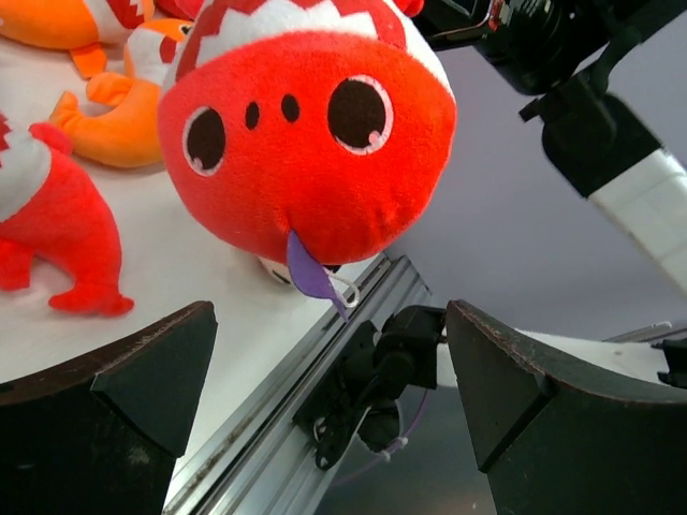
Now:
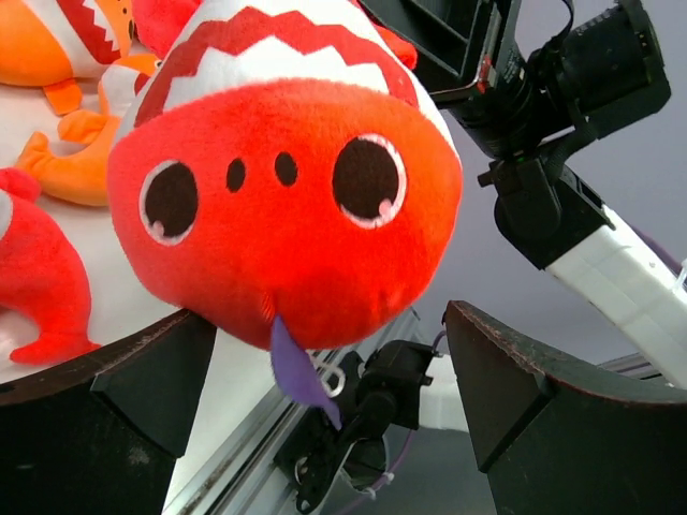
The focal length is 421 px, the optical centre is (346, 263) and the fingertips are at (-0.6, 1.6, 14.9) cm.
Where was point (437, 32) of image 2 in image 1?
out of view
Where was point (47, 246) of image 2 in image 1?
[82, 197]
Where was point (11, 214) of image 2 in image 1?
[50, 163]
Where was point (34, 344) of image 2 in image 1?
[70, 293]
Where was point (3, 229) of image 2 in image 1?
[43, 177]
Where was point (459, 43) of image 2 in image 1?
out of view
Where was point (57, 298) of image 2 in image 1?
[90, 249]
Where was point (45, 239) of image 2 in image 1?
[80, 191]
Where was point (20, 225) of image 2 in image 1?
[58, 175]
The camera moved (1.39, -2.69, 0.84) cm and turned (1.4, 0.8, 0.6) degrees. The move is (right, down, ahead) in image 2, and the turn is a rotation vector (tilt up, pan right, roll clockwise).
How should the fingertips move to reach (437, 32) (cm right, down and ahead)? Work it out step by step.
In image 1: out of view, so can't triangulate
Depth ≈ 21.0 cm
Right of the camera = (x - centre x) · depth / focal length = (437 - 346) · 21.0 / 421 = 4.5 cm
Down from the camera = (y - centre y) · depth / focal length = (32 - 263) · 21.0 / 421 = -11.5 cm
From the fingertips = (right, down, depth) - fingertips = (4.5, -11.5, 21.0) - (-0.6, 1.6, 14.9) = (5.1, -13.1, 6.1) cm
Would closing now pinch that exact spot? no
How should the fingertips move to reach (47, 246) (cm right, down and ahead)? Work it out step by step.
In image 1: (82, 197)
Lens distortion: small
Corrected for the turn = (82, 197) rotated by (-1.4, -0.8, -0.6) degrees = (74, 210)
Shift in y = 210 - 246 = -36 px
Pixels from centre = 210 - 263 = -53 px
Depth = (focal length · move down - pixels from centre · move ahead) / shift = (421 · (-2.69) - (-53) · 0.84) / (-36) = (-1132.49 - (-44.52)) / (-36) = -1087.97 / (-36) = 30.2 cm
Right of the camera ≈ -21.7 cm
Down from the camera ≈ -1.3 cm
From the fingertips = (right, down, depth) - fingertips = (-21.7, -1.3, 30.2) - (-0.6, 1.6, 14.9) = (-21.1, -2.9, 15.3) cm
Would closing now pinch that exact spot? no
